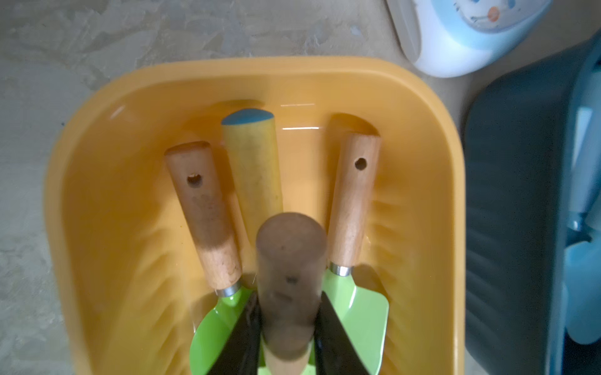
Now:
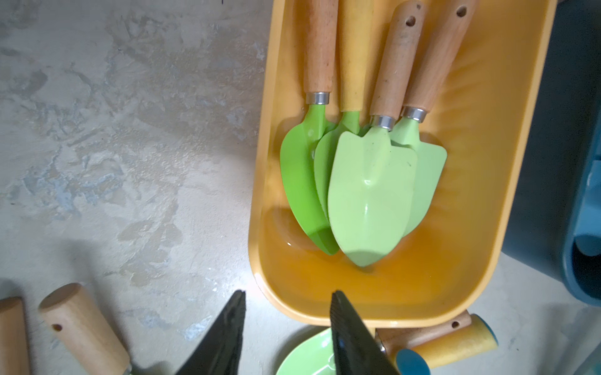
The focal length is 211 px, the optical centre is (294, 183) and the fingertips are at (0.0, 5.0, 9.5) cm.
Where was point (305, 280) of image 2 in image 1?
out of view
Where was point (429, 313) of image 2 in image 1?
out of view
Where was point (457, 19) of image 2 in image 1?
[358, 172]
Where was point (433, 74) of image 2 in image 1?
[347, 232]
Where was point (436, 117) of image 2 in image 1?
[372, 249]
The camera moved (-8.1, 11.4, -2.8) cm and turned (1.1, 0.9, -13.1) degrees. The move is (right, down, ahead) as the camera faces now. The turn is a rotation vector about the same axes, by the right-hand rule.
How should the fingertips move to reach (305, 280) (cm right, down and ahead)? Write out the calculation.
Same point in image 1: out of view, so can't triangulate
Depth by eye: about 15.2 cm
Right of the camera: about 0.8 cm
Down from the camera: about 6.6 cm
From the fingertips = (right, down, depth) - fingertips = (0.8, 6.6, 15.2) - (0.0, 5.0, 9.5) = (0.8, 1.6, 5.7) cm
Would the fingertips close on that exact spot? no
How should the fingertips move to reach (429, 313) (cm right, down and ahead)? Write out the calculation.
Same point in image 1: out of view, so can't triangulate
Depth by eye: about 13.8 cm
Right of the camera: about 8.9 cm
Down from the camera: about 8.0 cm
From the fingertips = (right, down, depth) - fingertips = (8.9, 8.0, 13.8) - (0.0, 5.0, 9.5) = (8.9, 3.0, 4.3) cm
Would the fingertips close on that exact spot? no
